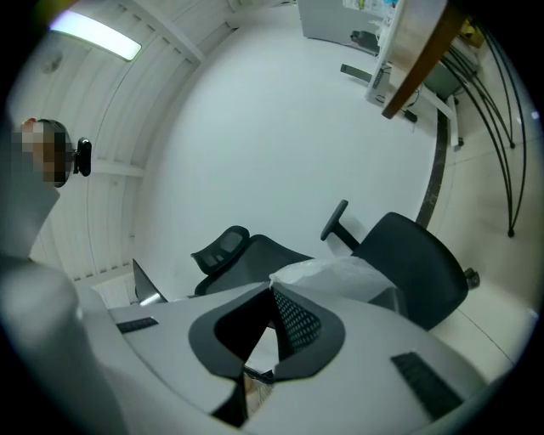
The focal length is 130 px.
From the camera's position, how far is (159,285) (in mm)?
1273

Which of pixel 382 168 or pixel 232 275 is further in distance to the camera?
pixel 382 168

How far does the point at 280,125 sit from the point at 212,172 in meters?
0.586

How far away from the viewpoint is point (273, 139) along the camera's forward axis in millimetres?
744

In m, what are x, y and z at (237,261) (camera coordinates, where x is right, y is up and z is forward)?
(-0.157, -0.214, 0.576)

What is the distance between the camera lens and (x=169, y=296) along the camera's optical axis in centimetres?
123.6

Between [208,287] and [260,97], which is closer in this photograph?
[208,287]

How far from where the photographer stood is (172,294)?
1.201m

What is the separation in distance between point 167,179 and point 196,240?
0.670 metres

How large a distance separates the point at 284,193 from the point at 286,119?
0.492 metres

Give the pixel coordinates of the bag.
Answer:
(341,273)

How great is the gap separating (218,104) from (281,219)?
107.7 cm

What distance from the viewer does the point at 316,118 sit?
0.662 meters

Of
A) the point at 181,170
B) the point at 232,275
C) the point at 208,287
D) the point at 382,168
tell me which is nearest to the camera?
the point at 208,287

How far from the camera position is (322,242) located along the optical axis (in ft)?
2.361

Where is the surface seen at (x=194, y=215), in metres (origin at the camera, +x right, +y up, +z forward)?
(-0.627, 0.006, 0.958)

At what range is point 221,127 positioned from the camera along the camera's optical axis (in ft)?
2.718

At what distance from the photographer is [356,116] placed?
0.594 meters
